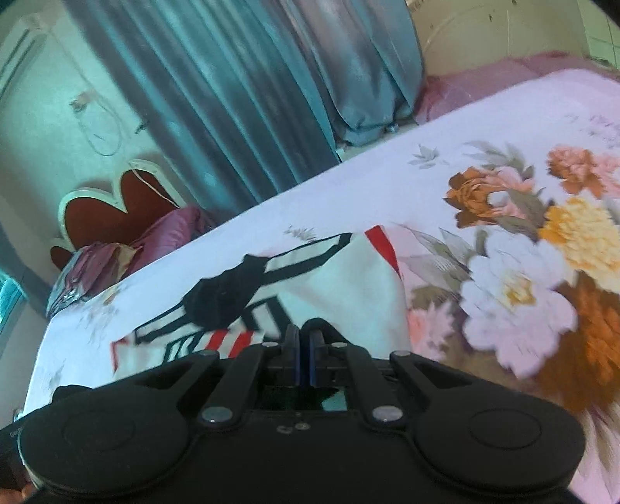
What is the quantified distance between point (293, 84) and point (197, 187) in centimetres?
76.8

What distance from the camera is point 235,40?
1.024 metres

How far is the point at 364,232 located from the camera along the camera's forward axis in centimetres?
32.5

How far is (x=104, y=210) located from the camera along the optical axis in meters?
1.530

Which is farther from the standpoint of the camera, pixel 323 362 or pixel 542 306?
pixel 542 306

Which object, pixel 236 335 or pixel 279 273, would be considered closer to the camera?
pixel 236 335

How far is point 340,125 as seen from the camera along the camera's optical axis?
1.312 meters

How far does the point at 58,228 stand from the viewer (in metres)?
1.541

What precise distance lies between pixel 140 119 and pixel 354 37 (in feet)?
3.766

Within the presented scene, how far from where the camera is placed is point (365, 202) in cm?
39.4

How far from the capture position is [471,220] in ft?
0.939

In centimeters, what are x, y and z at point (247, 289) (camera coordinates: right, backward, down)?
(-7.6, -38.1, 3.3)

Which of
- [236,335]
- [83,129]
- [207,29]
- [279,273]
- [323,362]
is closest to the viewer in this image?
[323,362]

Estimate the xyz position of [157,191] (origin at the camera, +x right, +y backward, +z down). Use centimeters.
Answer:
(-87.0, -151.7, -43.3)

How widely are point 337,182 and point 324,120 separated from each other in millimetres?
1009

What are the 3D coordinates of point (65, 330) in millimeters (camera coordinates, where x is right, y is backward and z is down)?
(-689, -603, 191)

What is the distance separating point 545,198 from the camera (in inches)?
9.59

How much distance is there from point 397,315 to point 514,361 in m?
0.115

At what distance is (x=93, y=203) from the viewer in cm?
148.7

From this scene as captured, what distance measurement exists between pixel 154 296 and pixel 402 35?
143.9 centimetres

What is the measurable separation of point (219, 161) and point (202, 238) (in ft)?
3.426

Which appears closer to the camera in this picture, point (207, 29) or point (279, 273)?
point (279, 273)

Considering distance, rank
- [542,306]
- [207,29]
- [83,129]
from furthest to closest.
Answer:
[83,129] > [207,29] > [542,306]
